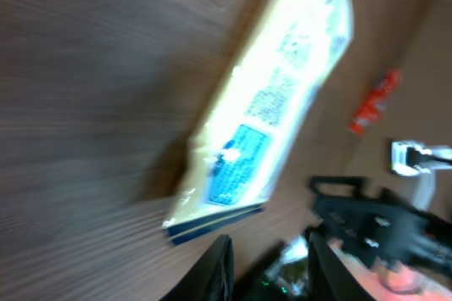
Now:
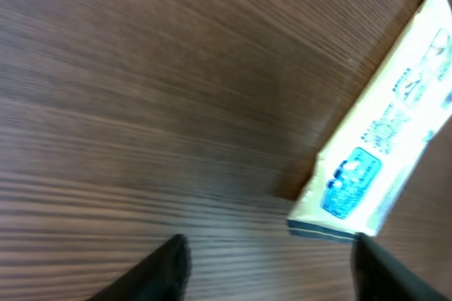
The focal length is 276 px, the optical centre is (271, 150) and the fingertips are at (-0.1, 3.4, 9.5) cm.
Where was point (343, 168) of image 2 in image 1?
[227, 151]
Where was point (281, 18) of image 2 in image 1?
out of view
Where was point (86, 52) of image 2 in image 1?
out of view
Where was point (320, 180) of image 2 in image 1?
[201, 171]
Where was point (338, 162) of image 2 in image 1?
[220, 145]
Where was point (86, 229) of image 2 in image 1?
out of view
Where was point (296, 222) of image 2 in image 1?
[179, 226]
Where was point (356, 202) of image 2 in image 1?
[248, 182]
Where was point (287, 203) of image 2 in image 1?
[160, 203]
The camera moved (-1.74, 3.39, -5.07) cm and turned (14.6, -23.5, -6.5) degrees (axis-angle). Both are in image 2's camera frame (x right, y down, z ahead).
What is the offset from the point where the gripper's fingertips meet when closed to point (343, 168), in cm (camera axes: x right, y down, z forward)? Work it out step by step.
In image 1: (227, 151)
Lens distortion: small
With the camera's turn undone = (227, 151) rotated by (-14.6, 23.5, 6.5) degrees = (339, 226)
Disparity in y = 226 - 168 = 58 px
Pixels from centre = 226 - 150 = 76 px
Depth = (focal length * move down - pixels from centre * move ahead) / disparity = (276 * 3.39 - 76 * (-5.07)) / 58 = (935.64 - (-385.32)) / 58 = 1320.96 / 58 = 22.8 cm
Right of the camera = (x - centre x) * depth / focal length = (343 - 271) * 22.8 / 276 = 5.9 cm
Down from the camera = (y - centre y) * depth / focal length = (168 - 150) * 22.8 / 276 = 1.5 cm
From the fingertips = (right, down, depth) - fingertips = (5.9, 1.5, 22.8) - (-0.1, 3.4, 9.5) = (6.0, -1.9, 13.3) cm
Between the fingers? no
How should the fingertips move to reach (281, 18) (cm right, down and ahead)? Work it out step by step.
In image 1: out of view, so can't triangulate
Depth ≈ 16.5 cm
Right of the camera = (x - centre x) * depth / focal length = (281 - 271) * 16.5 / 276 = 0.6 cm
Down from the camera = (y - centre y) * depth / focal length = (18 - 150) * 16.5 / 276 = -7.9 cm
From the fingertips = (right, down, depth) - fingertips = (0.6, -7.9, 16.5) - (-0.1, 3.4, 9.5) = (0.7, -11.3, 7.0) cm
Between the fingers? no
